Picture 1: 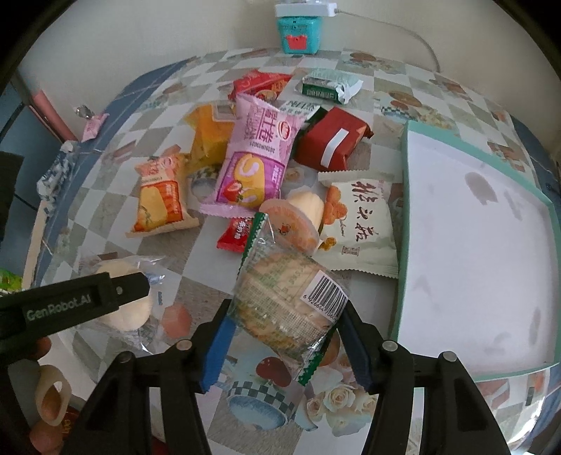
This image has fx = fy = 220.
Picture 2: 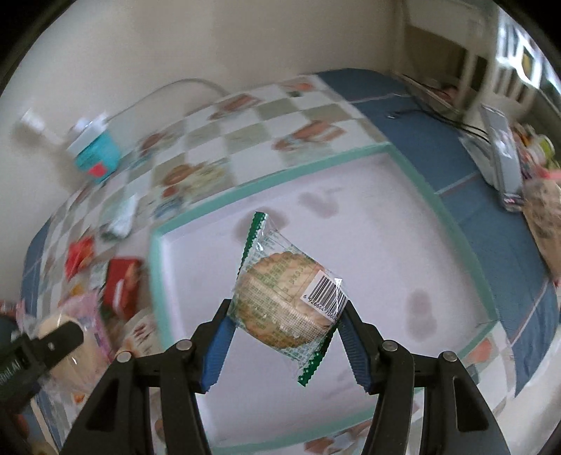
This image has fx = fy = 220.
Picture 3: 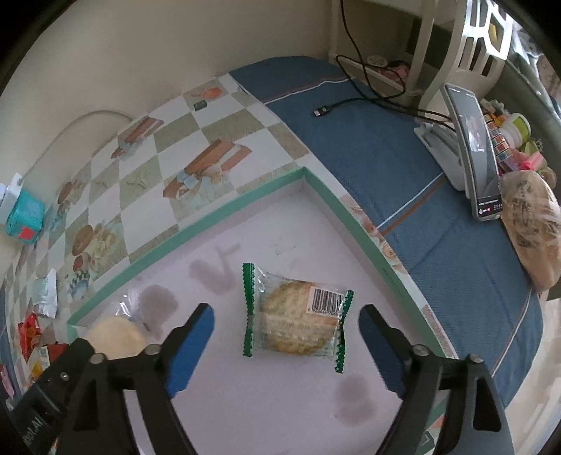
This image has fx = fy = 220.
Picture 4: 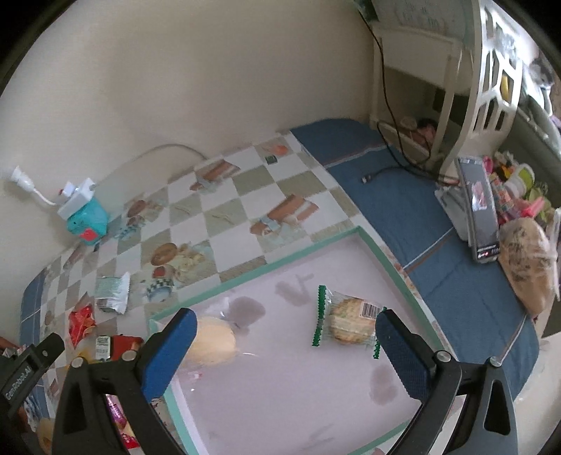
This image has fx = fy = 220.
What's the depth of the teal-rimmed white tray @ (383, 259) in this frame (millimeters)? I'd estimate 236 mm.
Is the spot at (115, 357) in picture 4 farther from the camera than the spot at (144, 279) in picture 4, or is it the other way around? The spot at (144, 279) in picture 4 is the farther one.
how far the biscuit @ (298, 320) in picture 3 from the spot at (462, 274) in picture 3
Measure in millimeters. I'd say 170 mm.
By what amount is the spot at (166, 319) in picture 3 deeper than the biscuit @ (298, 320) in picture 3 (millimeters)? That's about 24 mm.
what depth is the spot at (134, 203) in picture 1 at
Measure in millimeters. Approximately 208 mm.
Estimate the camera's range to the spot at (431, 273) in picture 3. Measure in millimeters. The depth is 161 mm.
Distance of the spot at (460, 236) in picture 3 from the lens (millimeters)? The spot at (460, 236) in picture 3 sits about 171 mm away.
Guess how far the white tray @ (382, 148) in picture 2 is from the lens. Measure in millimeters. About 218 mm from the camera.
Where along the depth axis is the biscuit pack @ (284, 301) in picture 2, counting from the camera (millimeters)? Somewhere near 92 mm.
